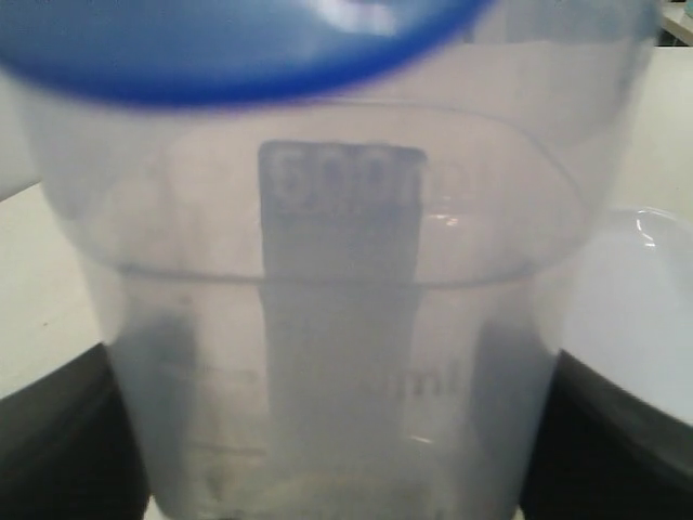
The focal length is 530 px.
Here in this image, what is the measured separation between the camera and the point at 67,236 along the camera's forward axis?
13.61 inches

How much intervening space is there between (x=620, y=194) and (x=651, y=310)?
12.2 centimetres

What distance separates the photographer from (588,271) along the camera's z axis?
0.863 ft

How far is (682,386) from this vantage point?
0.20m

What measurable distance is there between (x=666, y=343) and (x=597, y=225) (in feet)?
0.32

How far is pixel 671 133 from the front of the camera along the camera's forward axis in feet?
1.37

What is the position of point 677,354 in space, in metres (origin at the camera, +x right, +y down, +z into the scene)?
(0.130, 0.047, 0.211)

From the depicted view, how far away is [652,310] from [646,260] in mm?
42

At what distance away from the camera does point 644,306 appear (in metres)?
0.24

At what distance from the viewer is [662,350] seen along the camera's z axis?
213 millimetres

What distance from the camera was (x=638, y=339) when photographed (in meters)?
0.22

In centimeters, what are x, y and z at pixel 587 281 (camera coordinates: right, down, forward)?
(11.6, 2.2, 25.6)

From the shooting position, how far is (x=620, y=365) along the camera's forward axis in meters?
0.21

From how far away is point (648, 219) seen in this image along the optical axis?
0.30 m

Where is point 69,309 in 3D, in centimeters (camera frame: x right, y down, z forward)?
(-14.1, 3.8, 27.6)
